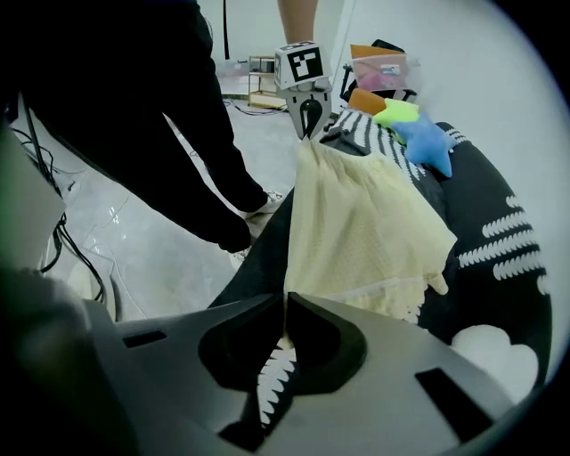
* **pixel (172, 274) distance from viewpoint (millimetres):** 496
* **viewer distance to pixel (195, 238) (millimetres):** 591
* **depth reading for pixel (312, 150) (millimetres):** 259
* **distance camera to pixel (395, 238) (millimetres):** 202
